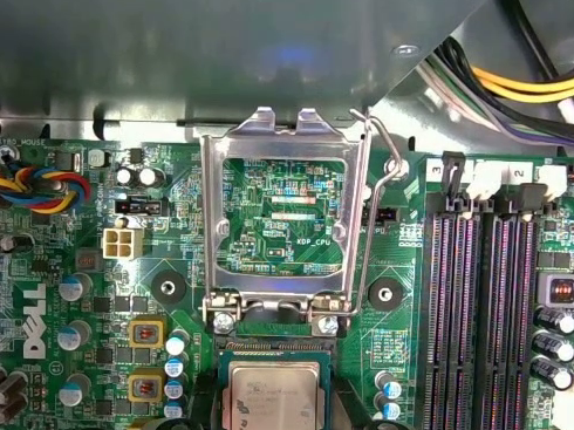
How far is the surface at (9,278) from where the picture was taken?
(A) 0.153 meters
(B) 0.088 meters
A
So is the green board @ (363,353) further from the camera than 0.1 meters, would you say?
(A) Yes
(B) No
A
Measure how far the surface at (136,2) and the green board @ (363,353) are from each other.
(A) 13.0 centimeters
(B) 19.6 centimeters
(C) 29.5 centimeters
A
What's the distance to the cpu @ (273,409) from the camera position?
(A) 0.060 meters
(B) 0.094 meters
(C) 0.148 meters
C
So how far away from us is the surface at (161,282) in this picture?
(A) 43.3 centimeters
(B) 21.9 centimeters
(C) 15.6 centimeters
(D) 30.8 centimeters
C
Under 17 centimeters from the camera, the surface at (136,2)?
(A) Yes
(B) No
A
